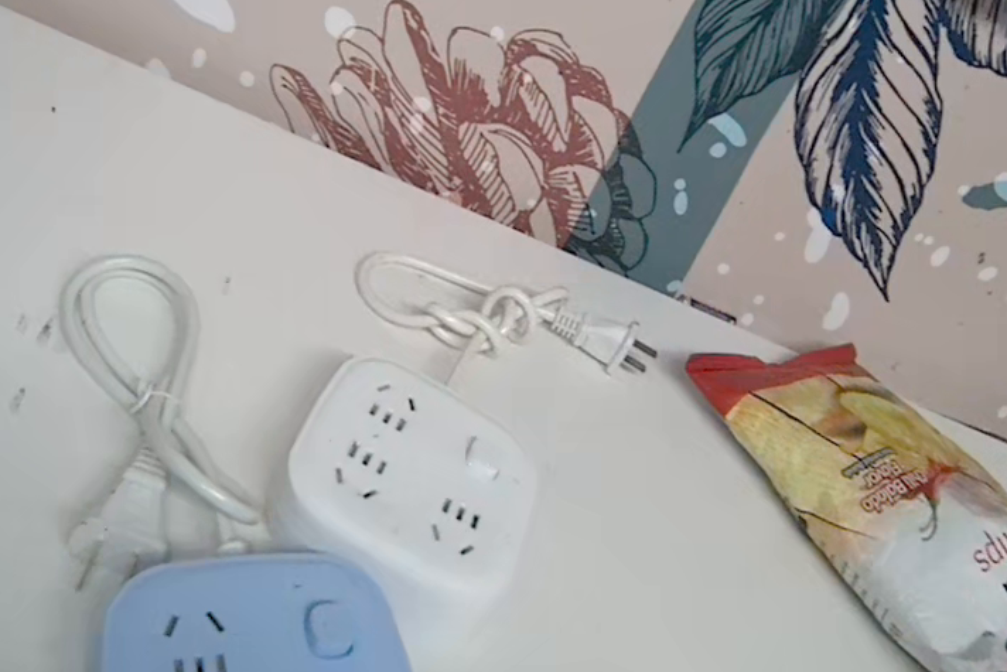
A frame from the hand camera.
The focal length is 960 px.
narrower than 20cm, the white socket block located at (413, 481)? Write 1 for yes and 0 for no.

1

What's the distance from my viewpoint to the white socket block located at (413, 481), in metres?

0.377m

